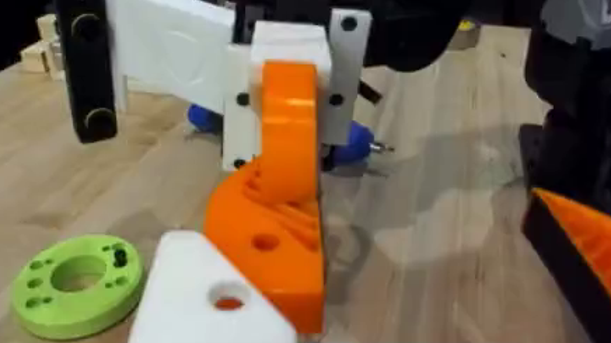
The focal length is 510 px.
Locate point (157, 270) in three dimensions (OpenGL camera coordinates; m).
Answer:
(-0.041, -0.028, -0.142)

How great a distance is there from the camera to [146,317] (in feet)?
0.408

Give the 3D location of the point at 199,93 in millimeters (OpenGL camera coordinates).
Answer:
(-60, 45, -288)

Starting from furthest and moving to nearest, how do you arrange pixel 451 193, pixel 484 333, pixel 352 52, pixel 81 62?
1. pixel 451 193
2. pixel 484 333
3. pixel 81 62
4. pixel 352 52

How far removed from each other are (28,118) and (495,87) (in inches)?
23.14

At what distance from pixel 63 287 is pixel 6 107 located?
357 mm

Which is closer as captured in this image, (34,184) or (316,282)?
(316,282)

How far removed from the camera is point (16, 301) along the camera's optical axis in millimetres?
337

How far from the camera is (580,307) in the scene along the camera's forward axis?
0.164 metres

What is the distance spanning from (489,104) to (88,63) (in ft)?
1.615

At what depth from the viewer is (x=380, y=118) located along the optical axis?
0.607 meters

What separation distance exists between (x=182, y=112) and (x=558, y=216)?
0.501 meters

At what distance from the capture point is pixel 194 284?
0.463 feet

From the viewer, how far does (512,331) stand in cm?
35.1

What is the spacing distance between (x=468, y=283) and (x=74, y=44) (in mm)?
318

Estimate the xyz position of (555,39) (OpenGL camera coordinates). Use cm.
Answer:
(20.2, 10.7, -41.8)

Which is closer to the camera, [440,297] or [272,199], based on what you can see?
[272,199]

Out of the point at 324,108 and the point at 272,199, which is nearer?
the point at 272,199

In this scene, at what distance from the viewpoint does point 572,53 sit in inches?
15.94

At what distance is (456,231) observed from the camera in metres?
0.437

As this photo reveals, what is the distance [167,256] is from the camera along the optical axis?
0.149 m

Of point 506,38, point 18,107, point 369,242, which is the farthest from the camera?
point 506,38
